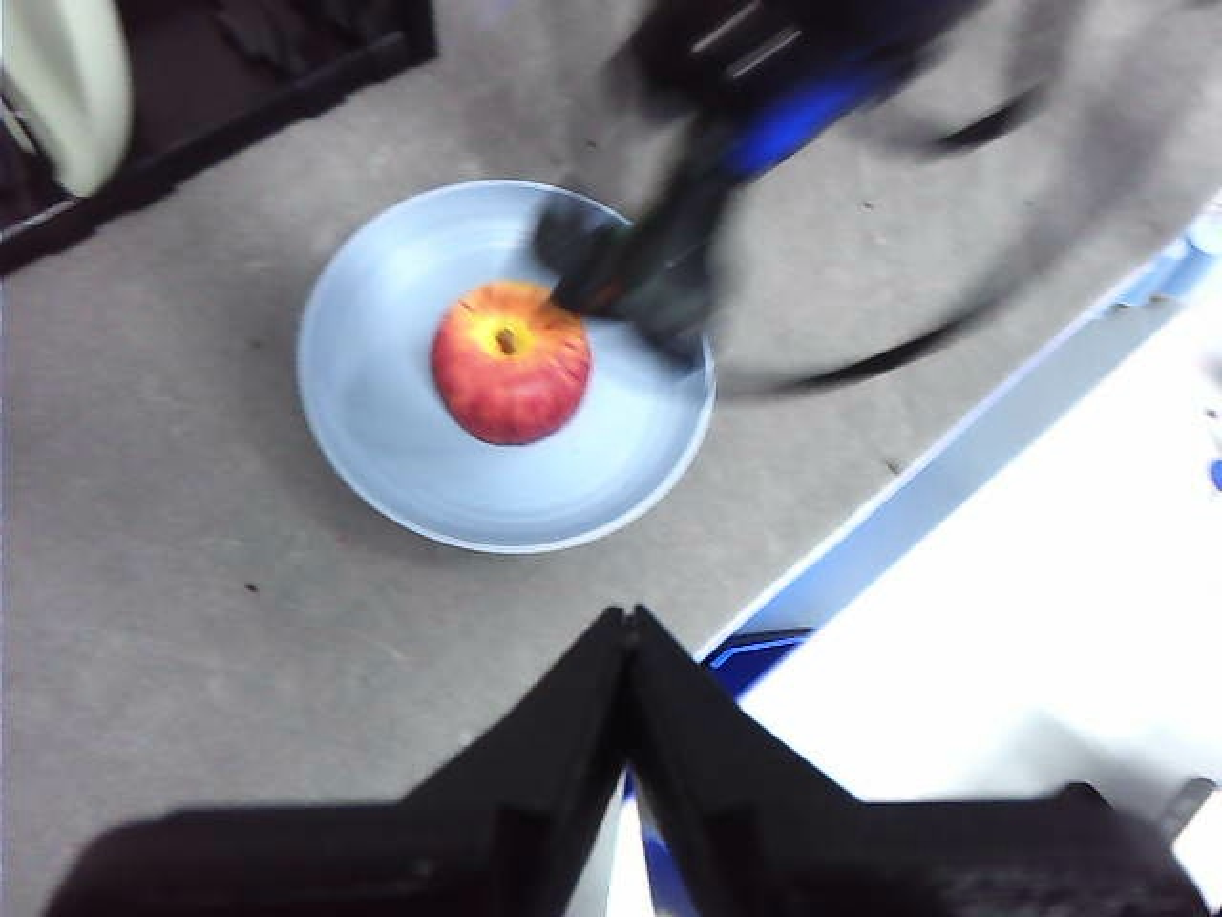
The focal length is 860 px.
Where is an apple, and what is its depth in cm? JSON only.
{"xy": [510, 354], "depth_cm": 40.2}
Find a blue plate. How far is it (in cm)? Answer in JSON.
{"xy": [558, 491], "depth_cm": 42.3}
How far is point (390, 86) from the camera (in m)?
0.497
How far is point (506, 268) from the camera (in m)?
0.461
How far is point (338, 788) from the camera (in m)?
0.372
